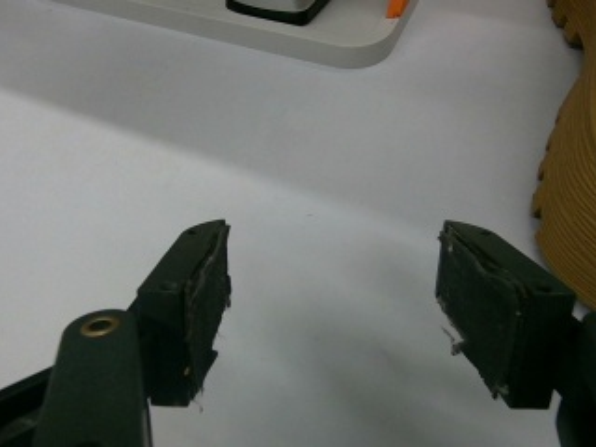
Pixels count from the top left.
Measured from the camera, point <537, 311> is 66 millimeters away.
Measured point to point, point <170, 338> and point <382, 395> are 75 millimeters apart.
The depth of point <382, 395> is 118 millimeters.
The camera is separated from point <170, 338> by 67 millimeters.
